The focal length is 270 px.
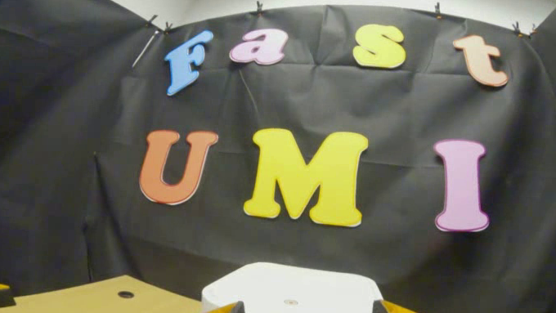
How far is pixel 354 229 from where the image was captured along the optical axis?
65.8 cm

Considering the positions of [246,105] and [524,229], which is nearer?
[524,229]

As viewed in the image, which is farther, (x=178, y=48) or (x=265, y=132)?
(x=178, y=48)

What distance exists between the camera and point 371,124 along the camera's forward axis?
743mm

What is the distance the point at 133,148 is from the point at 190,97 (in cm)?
31.8

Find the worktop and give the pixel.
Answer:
(89, 306)

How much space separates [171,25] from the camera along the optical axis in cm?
125.9

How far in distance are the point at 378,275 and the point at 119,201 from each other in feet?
3.096

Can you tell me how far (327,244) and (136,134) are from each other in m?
0.860

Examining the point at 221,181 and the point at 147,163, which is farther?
the point at 147,163

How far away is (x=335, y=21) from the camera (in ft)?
3.050

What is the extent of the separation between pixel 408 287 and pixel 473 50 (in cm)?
94.1

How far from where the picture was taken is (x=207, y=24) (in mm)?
1131

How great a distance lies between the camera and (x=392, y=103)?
0.750 meters

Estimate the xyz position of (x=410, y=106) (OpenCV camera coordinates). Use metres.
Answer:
(0.399, -0.189, 0.728)

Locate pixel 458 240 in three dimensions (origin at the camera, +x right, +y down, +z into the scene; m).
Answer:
(0.480, 0.242, 0.545)

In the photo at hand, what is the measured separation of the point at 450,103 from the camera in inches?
26.77

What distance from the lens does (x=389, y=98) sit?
29.86 inches
